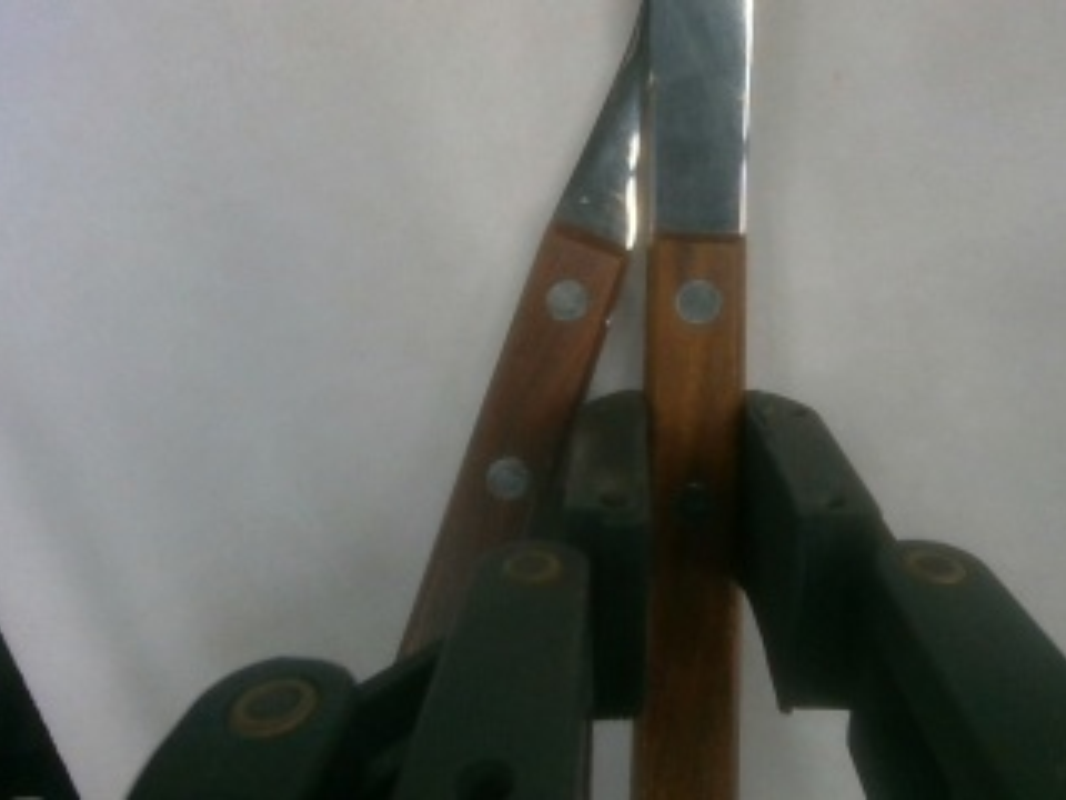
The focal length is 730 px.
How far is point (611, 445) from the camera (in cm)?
8.0
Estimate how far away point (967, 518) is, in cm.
12.0
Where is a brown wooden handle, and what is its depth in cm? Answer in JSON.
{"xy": [554, 341], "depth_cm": 8.8}
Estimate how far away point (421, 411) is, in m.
0.115
